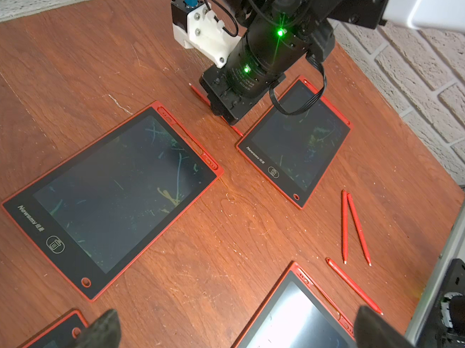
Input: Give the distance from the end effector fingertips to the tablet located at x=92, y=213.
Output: about 260 millimeters
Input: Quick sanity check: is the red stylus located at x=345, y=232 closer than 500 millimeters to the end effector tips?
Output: yep
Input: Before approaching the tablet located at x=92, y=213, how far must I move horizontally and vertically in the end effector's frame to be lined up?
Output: 177 millimeters to the left / 76 millimeters down
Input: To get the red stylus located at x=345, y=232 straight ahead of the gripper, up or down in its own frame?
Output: down
